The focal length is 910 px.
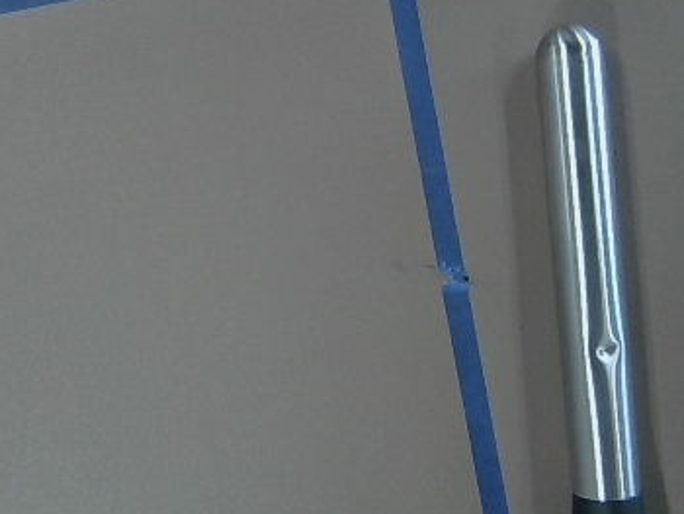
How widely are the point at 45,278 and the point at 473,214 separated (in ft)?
0.55

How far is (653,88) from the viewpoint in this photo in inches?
13.59

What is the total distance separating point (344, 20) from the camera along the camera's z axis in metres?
0.34

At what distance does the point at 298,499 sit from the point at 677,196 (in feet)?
0.61

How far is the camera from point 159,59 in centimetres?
34.4

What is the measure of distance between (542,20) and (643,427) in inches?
6.34

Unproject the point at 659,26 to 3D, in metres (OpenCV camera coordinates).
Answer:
(0.120, -0.087, 0.344)

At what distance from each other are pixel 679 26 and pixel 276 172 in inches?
6.36

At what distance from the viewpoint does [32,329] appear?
0.35m

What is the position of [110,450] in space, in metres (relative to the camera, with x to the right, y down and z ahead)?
(-0.091, 0.076, 0.355)

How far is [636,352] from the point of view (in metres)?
0.35

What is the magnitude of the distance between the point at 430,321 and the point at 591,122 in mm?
95

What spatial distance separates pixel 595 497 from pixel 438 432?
6.2 cm

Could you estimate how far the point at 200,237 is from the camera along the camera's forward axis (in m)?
0.35

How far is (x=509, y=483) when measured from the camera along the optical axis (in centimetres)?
35.7

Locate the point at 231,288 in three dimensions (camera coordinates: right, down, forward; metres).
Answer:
(-0.043, 0.012, 0.351)

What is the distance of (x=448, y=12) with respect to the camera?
34.3cm

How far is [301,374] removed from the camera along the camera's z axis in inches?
13.91
